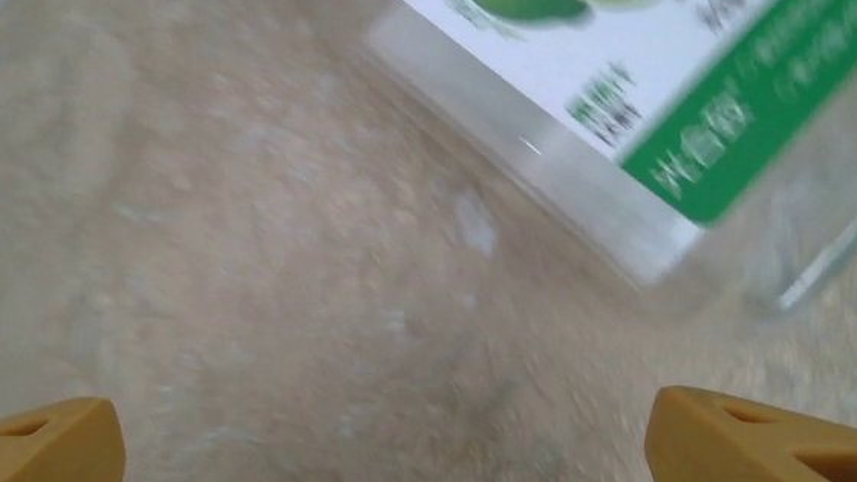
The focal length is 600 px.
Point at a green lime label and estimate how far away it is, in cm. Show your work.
Location: (799, 54)
Edges: (724, 57), (801, 129)
Apparent size = √((801 - 724)² + (129 - 57)²) = 105 px
Physical size ≈ 1.6 cm
Depth = focal length · physical size / apparent size = 600 · 1.6 / 105 = 9.1 cm
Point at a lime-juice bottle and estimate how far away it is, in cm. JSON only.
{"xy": [646, 49], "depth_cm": 10.0}
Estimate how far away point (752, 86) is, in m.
0.10
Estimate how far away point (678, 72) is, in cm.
9.8
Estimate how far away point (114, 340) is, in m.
0.14
